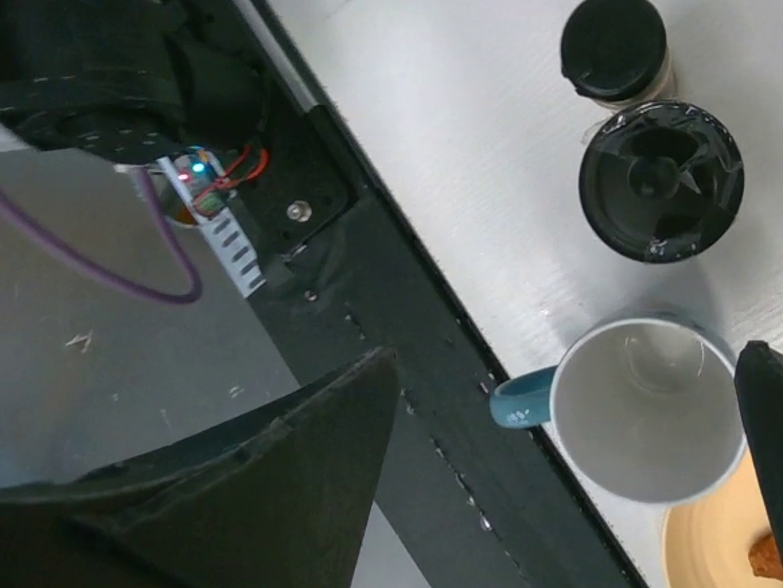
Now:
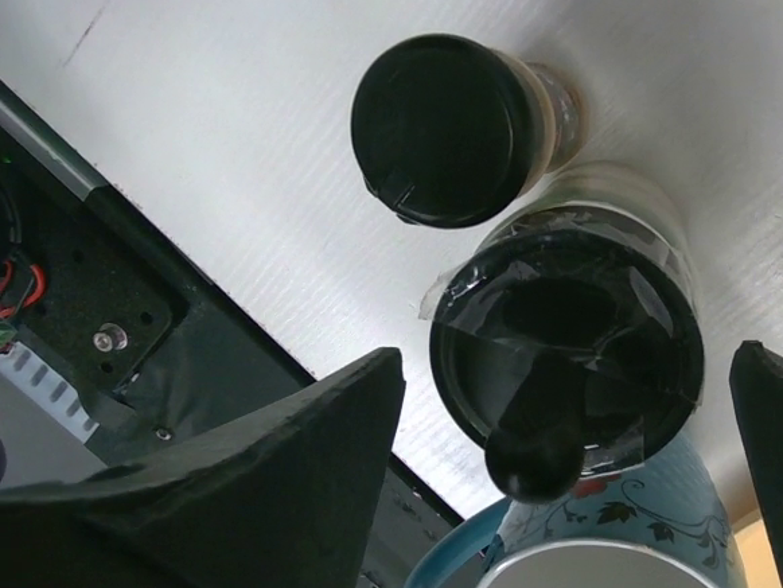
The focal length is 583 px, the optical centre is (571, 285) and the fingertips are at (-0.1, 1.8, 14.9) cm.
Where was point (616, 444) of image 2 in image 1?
[682, 238]
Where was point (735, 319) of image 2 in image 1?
[763, 254]
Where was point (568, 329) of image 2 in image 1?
[668, 156]
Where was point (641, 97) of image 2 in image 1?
[718, 86]
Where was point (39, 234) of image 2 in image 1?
[274, 128]
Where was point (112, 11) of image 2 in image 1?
out of view
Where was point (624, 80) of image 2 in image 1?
[708, 74]
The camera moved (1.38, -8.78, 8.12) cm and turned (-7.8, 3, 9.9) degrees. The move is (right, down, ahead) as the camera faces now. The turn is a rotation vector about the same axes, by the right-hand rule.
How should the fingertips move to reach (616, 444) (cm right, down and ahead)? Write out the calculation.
Match in image 1: (682, 238)
Lens distortion: small
Without the rotation = (682, 238) rotated by (7.8, -3, -9.9) degrees = (636, 142)
Disparity in y = 142 - 444 = -302 px
Pixels from centre = 142 - 285 = -143 px
Depth = (focal length * move down - pixels from centre * move ahead) / disparity = (583 * (-8.78) - (-143) * 8.12) / (-302) = (-5118.74 - (-1161.16)) / (-302) = -3957.58 / (-302) = 13.1 cm
Right of the camera = (x - centre x) * depth / focal length = (616 - 571) * 13.1 / 583 = 1.0 cm
Down from the camera = (y - centre y) * depth / focal length = (444 - 285) * 13.1 / 583 = 3.6 cm
From the fingertips = (right, down, depth) - fingertips = (1.0, 3.6, 13.1) - (-0.1, 1.8, 14.9) = (1.1, 1.8, -1.8) cm
Would the fingertips close on that exact spot? maybe
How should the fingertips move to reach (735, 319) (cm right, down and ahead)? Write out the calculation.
Match in image 1: (763, 254)
Lens distortion: small
Without the rotation = (763, 254) rotated by (7.8, -3, -9.9) degrees = (718, 144)
Disparity in y = 144 - 319 = -175 px
Pixels from centre = 144 - 285 = -141 px
Depth = (focal length * move down - pixels from centre * move ahead) / disparity = (583 * (-8.78) - (-141) * 8.12) / (-175) = (-5118.74 - (-1144.92)) / (-175) = -3973.82 / (-175) = 22.7 cm
Right of the camera = (x - centre x) * depth / focal length = (735 - 571) * 22.7 / 583 = 6.4 cm
Down from the camera = (y - centre y) * depth / focal length = (319 - 285) * 22.7 / 583 = 1.3 cm
From the fingertips = (right, down, depth) - fingertips = (6.4, 1.3, 22.7) - (-0.1, 1.8, 14.9) = (6.5, -0.5, 7.8) cm
Would the fingertips close on that exact spot? no
